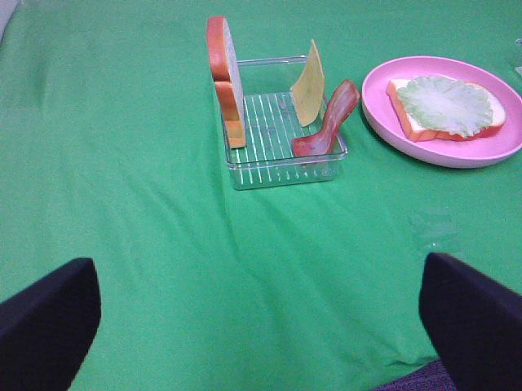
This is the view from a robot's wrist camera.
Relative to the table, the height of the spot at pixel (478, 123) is 2.9 cm.
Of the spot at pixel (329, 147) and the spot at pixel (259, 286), the spot at pixel (259, 286) is lower.
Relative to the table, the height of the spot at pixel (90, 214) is 0.0 cm.
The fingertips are 25.2 cm off the table.
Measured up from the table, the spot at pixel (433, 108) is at 3.1 cm.
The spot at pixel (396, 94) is 2.4 cm above the table.
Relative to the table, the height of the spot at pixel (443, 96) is 3.1 cm.
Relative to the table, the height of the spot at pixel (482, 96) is 3.3 cm.
